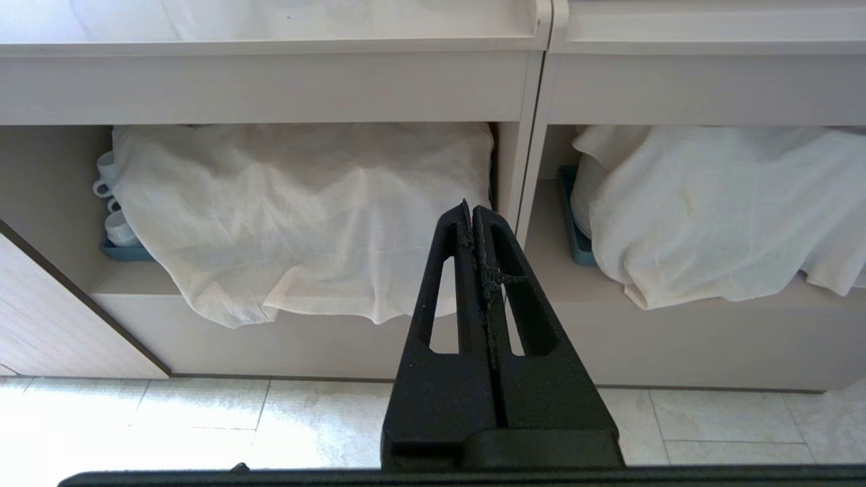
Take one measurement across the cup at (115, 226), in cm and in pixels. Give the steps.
Real size ≈ 7.0 cm
Endpoints: (109, 215), (127, 246)
Size in pixels = √((127 - 109)² + (246 - 215)²) = 36 px
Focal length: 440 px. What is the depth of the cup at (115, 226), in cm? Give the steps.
Depth = focal length · real size / size in pixels = 440 · 7.0 / 36 = 85.6 cm
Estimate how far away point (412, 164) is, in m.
0.755
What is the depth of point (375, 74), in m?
0.478
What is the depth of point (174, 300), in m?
0.863
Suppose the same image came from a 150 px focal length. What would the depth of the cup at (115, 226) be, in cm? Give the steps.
Depth = focal length · real size / size in pixels = 150 · 7.0 / 36 = 29.2 cm
